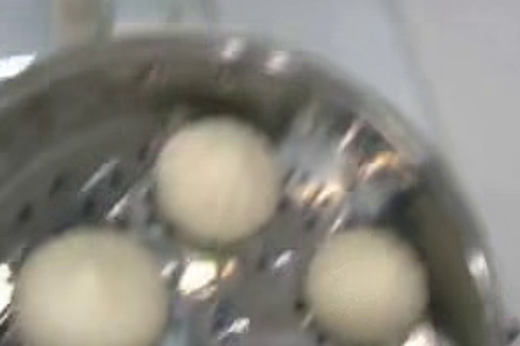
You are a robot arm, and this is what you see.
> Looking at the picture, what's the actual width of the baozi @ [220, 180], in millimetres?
approx. 73 mm
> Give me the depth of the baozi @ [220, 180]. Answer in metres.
approx. 0.33 m
